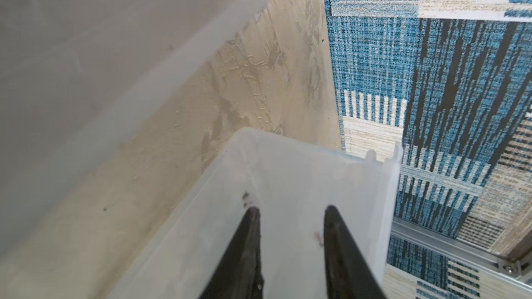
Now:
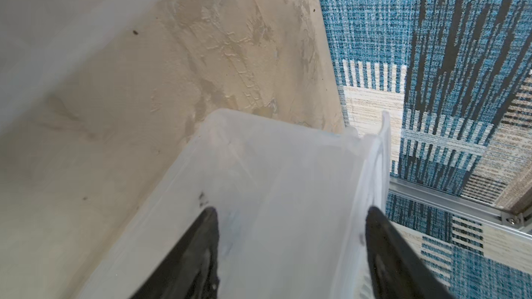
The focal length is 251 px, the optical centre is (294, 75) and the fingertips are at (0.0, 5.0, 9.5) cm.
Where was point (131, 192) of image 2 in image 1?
[146, 207]
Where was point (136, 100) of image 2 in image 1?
[163, 113]
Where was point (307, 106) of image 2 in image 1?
[310, 133]
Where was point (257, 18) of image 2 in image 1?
[274, 43]
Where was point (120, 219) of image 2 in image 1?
[136, 233]
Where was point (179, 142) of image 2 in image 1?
[194, 159]
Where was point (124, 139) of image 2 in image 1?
[148, 151]
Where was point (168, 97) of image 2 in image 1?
[191, 112]
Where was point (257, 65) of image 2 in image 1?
[270, 88]
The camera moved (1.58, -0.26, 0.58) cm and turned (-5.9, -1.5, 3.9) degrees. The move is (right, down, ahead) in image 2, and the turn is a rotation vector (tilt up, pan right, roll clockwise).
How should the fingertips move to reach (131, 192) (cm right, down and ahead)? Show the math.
Match in image 1: (146, 207)
Lens distortion: small
With the camera's turn undone = (146, 207) rotated by (5.9, 1.5, -3.9) degrees = (169, 183)
Shift in x = 169 - 131 = 38 px
Pixels from centre = 169 - 294 = -125 px
Depth = (focal length * move right - pixels from centre * move ahead) / shift = (251 * 1.58 - (-125) * 0.58) / 38 = (396.58 - (-72.5)) / 38 = 469.08 / 38 = 12.3 cm
Right of the camera ≈ -8.0 cm
Down from the camera ≈ 5.5 cm
Offset = (right, down, depth) - fingertips = (-8.0, 5.5, 12.3) - (0.0, 5.0, 9.5) = (-8.0, 0.5, 2.8) cm
Would closing now pinch that exact spot? no
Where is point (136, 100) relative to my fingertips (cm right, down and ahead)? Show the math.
Match in image 1: (163, 113)
Lens distortion: small
With the camera's turn undone = (163, 113) rotated by (5.9, 1.5, -3.9) degrees = (175, 95)
Shift in x = 175 - 136 = 39 px
Pixels from centre = 175 - 294 = -119 px
Depth = (focal length * move right - pixels from centre * move ahead) / shift = (251 * 1.58 - (-119) * 0.58) / 39 = (396.58 - (-69.02)) / 39 = 465.6 / 39 = 11.9 cm
Right of the camera = (x - centre x) * depth / focal length = (136 - 294) * 11.9 / 251 = -7.5 cm
Down from the camera = (y - centre y) * depth / focal length = (100 - 75) * 11.9 / 251 = 1.2 cm
Offset = (right, down, depth) - fingertips = (-7.5, 1.2, 11.9) - (0.0, 5.0, 9.5) = (-7.5, -3.8, 2.4) cm
Would closing now pinch that exact spot? no
